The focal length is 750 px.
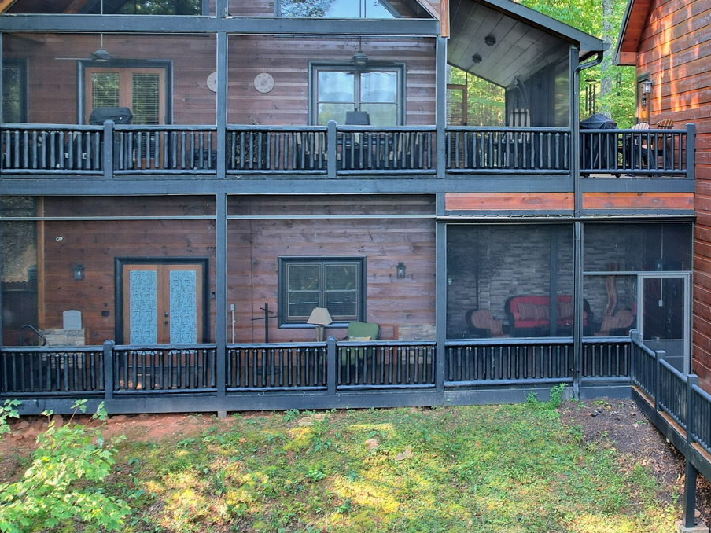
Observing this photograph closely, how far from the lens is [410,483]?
9665mm

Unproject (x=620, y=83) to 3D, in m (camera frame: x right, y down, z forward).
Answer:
(7.54, -5.22, 20.19)

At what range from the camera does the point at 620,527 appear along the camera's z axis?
853cm

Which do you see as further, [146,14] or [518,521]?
[146,14]

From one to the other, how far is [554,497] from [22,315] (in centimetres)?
964

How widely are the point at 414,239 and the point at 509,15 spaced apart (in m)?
4.21

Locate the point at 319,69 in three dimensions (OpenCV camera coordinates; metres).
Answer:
(-0.59, -3.47, 13.33)

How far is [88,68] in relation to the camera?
14.0m

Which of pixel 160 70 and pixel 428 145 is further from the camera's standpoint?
pixel 160 70

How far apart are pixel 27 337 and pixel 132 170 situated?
3.92 m

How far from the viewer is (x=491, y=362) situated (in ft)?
37.7

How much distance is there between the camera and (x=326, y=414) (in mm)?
11585

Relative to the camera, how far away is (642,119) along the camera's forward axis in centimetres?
1332

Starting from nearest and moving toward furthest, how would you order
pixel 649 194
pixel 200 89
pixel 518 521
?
pixel 518 521, pixel 649 194, pixel 200 89

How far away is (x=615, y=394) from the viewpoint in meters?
11.3

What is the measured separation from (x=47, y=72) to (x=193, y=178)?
4.15 meters

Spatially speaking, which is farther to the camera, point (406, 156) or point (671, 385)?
point (406, 156)

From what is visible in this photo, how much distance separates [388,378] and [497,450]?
219 cm

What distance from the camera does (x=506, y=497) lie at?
30.3 ft

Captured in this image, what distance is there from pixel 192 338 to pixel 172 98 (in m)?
4.13

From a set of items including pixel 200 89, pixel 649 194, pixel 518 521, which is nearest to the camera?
pixel 518 521

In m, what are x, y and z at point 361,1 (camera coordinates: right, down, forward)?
(0.10, -4.30, 12.08)

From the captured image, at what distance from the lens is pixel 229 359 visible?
1193cm
